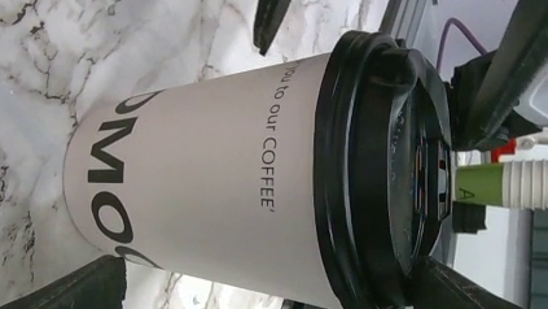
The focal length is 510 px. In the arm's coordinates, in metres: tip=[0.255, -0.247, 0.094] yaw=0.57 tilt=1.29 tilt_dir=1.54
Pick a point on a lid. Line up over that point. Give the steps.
Lid: pixel (382, 130)
Going straight down, the gripper lands at: (265, 268)
Error right in the picture: about -0.009 m, ignoring height (the point only appears right of the landing spot because of the viewpoint)
Error up in the picture: about 0.036 m
Picture right, in the arm's axes = (cos(yaw), sin(yaw)) = (cos(0.57), sin(0.57)) = (0.842, 0.540)
Picture up, in the arm's axes = (-sin(yaw), cos(yaw)) = (-0.540, 0.842)
Move = error right * picture right + error up * picture up = -0.009 * (0.842, 0.540) + 0.036 * (-0.540, 0.842) = (-0.027, 0.025) m
Goal = tip + move = (0.255, -0.247) + (-0.027, 0.025) = (0.228, -0.222) m
Distance to move = sqrt((-0.027)^2 + 0.025^2) = 0.037 m
Lined up to begin with (within 0.02 m)? 0.037 >= 0.02, so no
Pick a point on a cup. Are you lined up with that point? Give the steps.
Cup: pixel (281, 179)
Going straight down, the gripper lands at: (265, 268)
Error right in the picture: about -0.014 m, ignoring height (the point only appears right of the landing spot because of the viewpoint)
Error up in the picture: about 0.024 m
Picture right, in the arm's axes = (cos(yaw), sin(yaw)) = (cos(0.57), sin(0.57)) = (0.842, 0.540)
Picture up, in the arm's axes = (-sin(yaw), cos(yaw)) = (-0.540, 0.842)
Move = error right * picture right + error up * picture up = -0.014 * (0.842, 0.540) + 0.024 * (-0.540, 0.842) = (-0.025, 0.013) m
Goal = tip + move = (0.255, -0.247) + (-0.025, 0.013) = (0.230, -0.234) m
Distance to move = sqrt((-0.025)^2 + 0.013^2) = 0.028 m
Lined up (within 0.02 m)? 0.028 >= 0.02, so no
